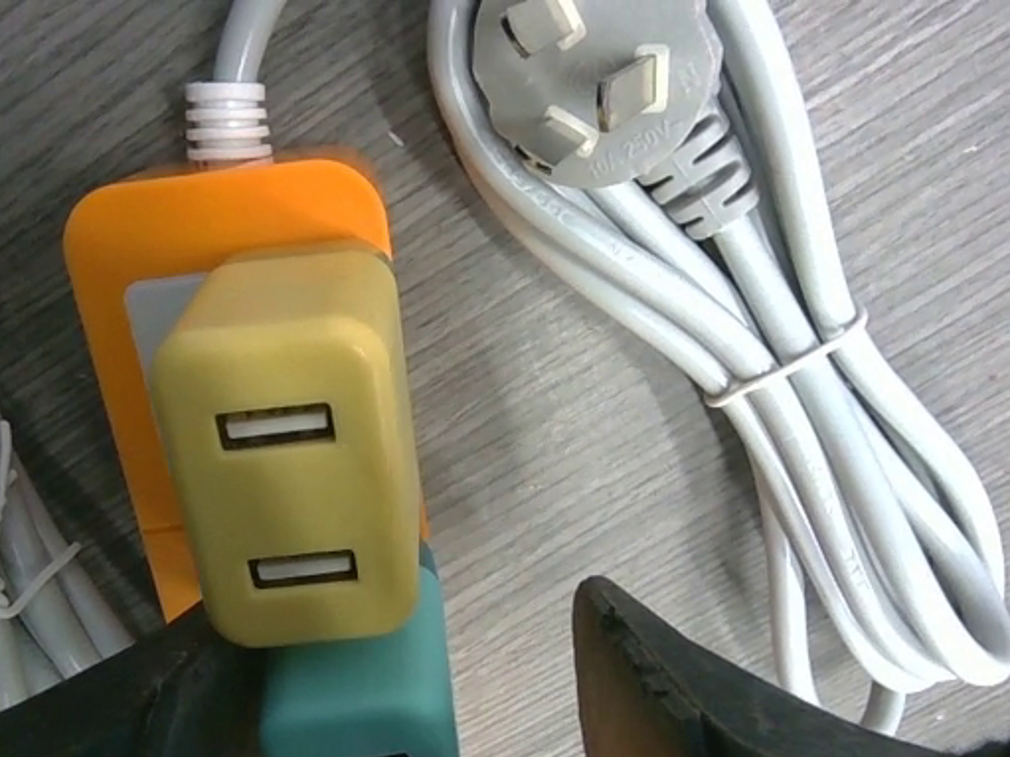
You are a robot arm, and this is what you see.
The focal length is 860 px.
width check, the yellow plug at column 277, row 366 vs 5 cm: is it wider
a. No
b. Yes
a

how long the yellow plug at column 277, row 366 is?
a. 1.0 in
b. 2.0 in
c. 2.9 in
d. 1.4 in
b

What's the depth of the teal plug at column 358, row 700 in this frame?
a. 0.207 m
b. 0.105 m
b

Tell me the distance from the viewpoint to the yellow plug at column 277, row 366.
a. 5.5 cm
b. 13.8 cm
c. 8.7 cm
c

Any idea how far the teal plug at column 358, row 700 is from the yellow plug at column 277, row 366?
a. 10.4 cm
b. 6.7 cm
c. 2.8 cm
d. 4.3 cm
d

